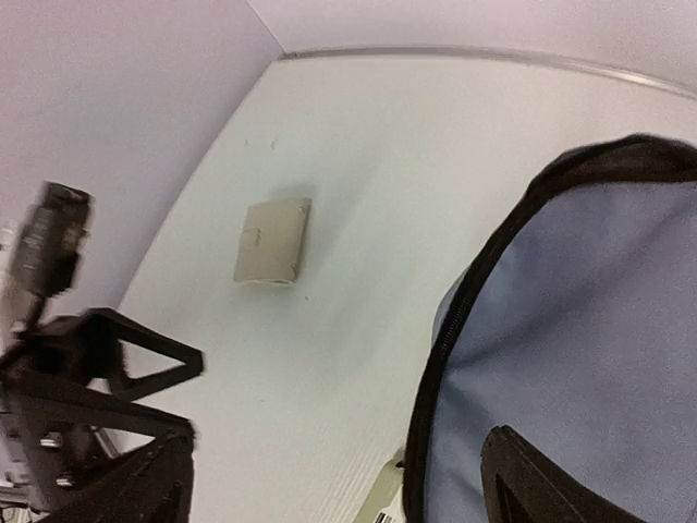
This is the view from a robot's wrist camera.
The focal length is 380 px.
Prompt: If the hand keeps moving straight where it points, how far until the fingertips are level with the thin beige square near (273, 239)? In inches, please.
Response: 12.9

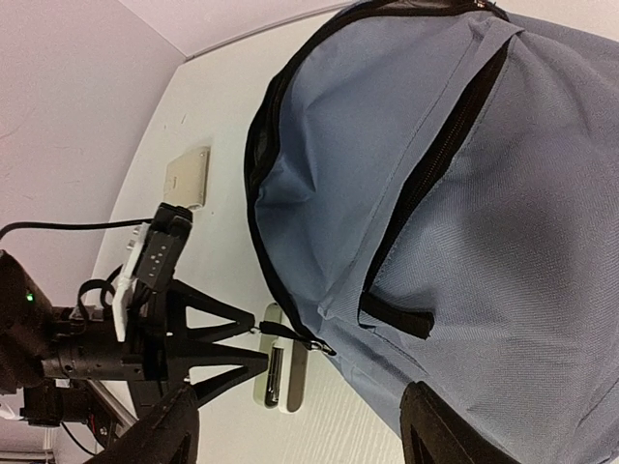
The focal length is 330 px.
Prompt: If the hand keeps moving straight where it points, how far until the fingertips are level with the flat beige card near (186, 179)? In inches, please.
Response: 15.8

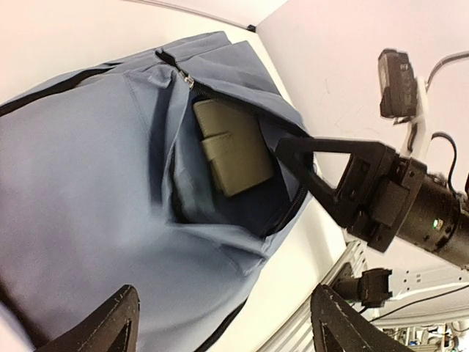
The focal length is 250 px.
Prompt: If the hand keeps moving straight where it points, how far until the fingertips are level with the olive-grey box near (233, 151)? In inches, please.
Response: 6.1

